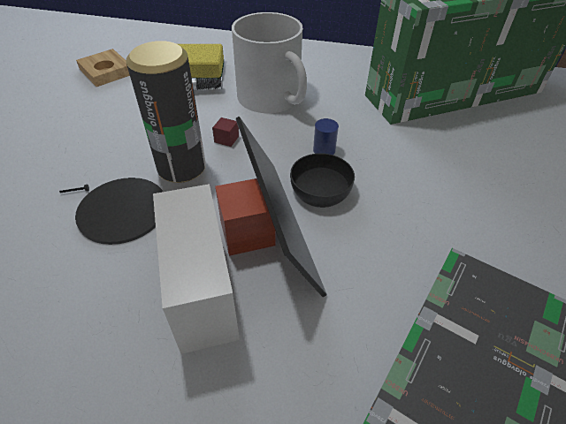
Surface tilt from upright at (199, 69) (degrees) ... 1
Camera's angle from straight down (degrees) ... 42
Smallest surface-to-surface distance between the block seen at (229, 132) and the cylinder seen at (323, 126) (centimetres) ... 9.0
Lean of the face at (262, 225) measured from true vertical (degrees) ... 0
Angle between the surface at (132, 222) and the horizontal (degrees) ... 0
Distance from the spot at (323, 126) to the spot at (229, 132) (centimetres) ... 10.6
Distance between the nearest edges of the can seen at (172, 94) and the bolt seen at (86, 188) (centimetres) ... 7.1
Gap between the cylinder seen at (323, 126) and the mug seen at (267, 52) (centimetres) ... 4.4
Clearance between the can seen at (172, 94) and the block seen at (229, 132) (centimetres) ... 2.8
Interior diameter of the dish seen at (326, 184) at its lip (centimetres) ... 6.3
